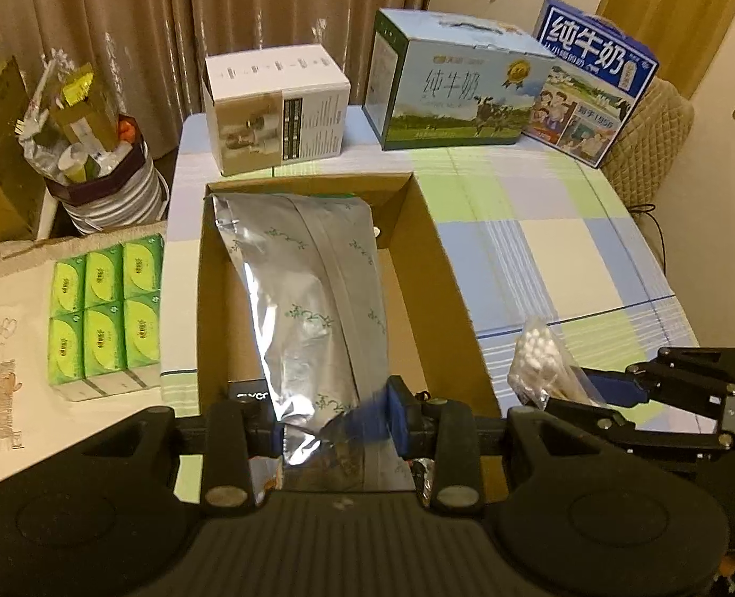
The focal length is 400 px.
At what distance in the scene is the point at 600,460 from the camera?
0.07 metres

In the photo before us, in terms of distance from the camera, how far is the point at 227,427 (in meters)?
0.09

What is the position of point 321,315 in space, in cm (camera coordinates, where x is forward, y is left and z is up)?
(12.5, 1.5, -0.5)

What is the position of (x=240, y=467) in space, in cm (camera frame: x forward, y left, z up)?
(6.9, 2.4, -3.3)

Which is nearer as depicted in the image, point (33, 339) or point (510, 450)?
point (510, 450)

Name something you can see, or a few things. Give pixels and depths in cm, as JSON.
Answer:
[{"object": "milk carton", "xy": [454, 84], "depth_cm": 50.9}, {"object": "checked tablecloth", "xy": [539, 248], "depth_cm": 54.7}, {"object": "silver foil pouch", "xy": [311, 296], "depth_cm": 12.5}, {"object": "open cardboard box", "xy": [451, 291], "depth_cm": 33.6}, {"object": "white carton", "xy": [279, 110], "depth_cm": 45.6}]

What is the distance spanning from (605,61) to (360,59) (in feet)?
3.61

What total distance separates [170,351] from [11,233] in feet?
2.56

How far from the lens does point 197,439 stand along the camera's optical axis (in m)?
0.09

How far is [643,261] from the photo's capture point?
58.0cm

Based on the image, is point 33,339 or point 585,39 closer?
point 585,39

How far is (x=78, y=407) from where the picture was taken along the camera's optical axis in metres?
0.56

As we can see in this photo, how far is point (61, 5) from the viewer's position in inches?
29.01

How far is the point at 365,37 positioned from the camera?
1266mm

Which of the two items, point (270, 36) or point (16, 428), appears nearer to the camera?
point (16, 428)

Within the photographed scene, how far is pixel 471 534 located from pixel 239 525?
0.04 metres

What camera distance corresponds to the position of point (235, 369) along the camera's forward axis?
0.39 meters

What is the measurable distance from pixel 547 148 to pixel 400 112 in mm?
347
